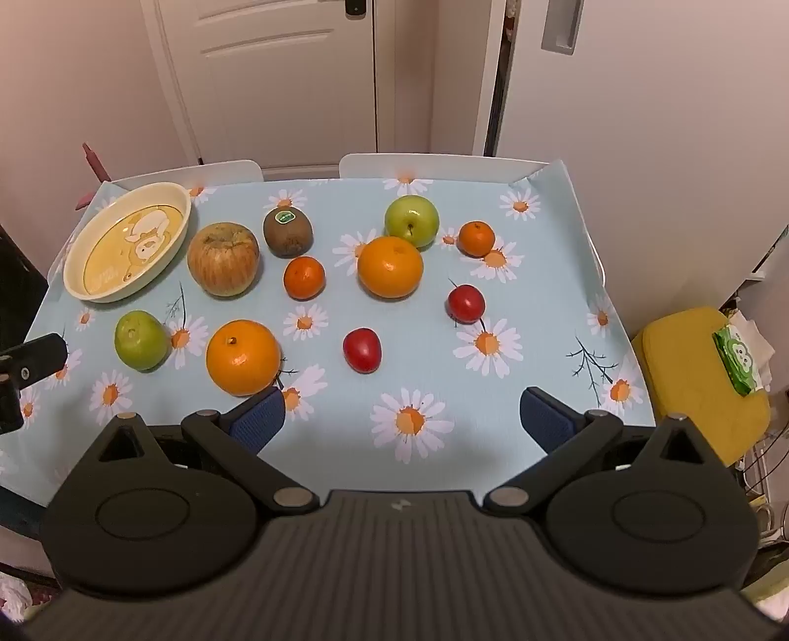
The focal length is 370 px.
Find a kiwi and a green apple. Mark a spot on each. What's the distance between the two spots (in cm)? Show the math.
Kiwi: pixel (286, 226), depth ≈ 35.2 cm
Green apple: pixel (412, 217), depth ≈ 34.9 cm
Gap across the image ≈ 12.6 cm
Depth gap = 35.2 - 34.9 = 0.3 cm
Distance = sqrt(gap across the image^2 + depth gap^2) = sqrt(12.6^2 + 0.3^2) = 12.6 cm
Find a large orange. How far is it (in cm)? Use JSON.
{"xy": [242, 354], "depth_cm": 25.5}
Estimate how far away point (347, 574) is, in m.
0.04
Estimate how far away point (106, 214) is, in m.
0.39
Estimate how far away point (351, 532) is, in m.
0.05
